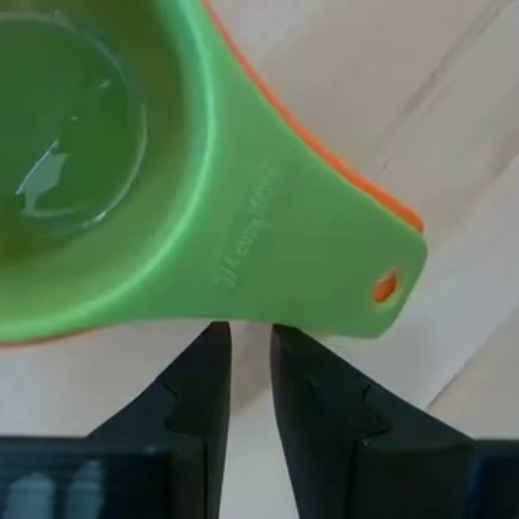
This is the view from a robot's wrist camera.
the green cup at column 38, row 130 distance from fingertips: 7.9 centimetres
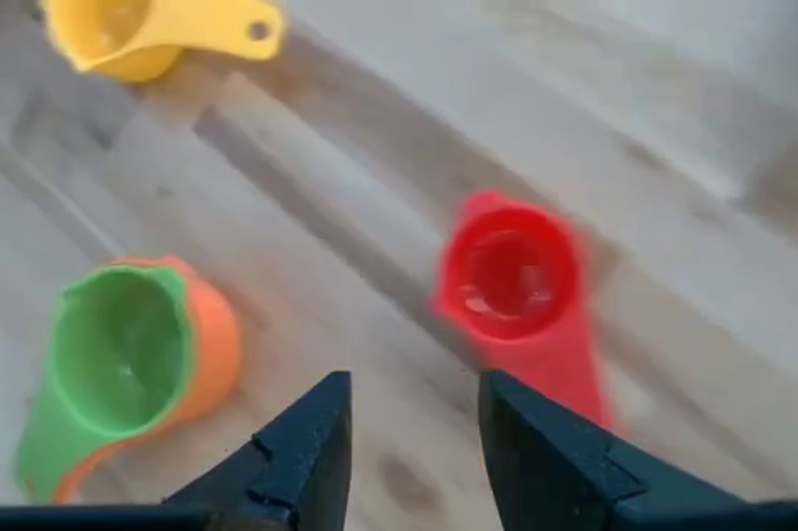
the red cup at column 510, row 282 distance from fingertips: 15.5 centimetres
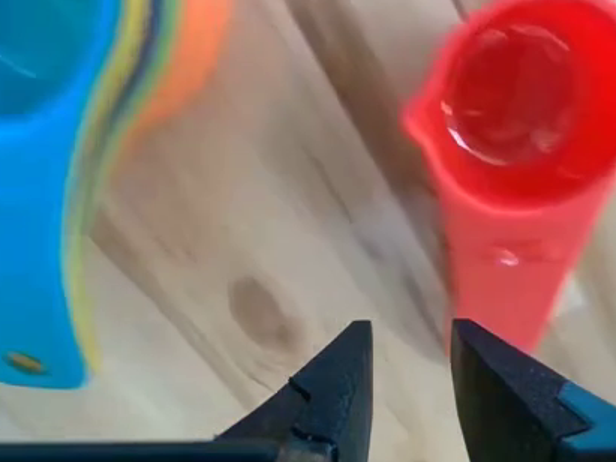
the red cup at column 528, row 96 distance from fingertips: 8.6 centimetres
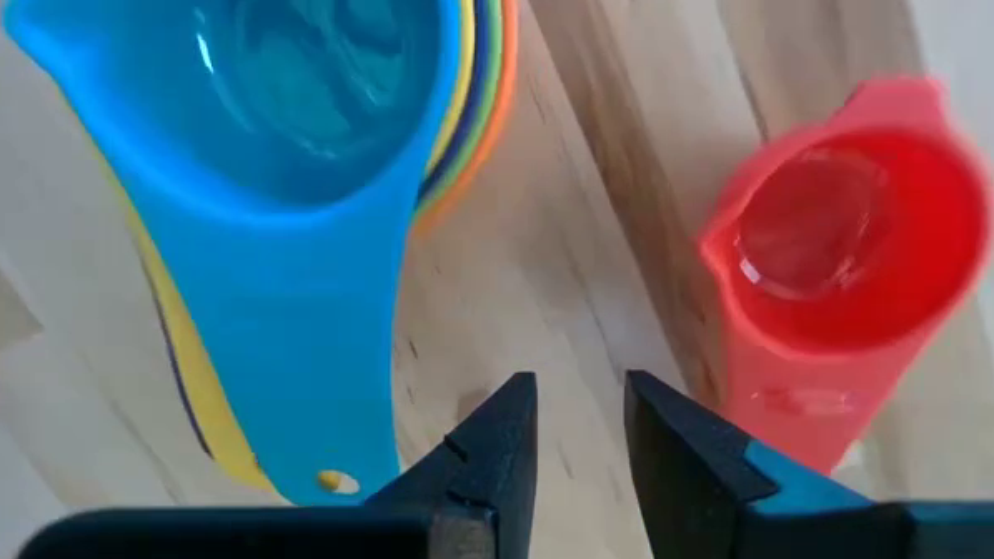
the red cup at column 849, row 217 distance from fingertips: 9.0 centimetres
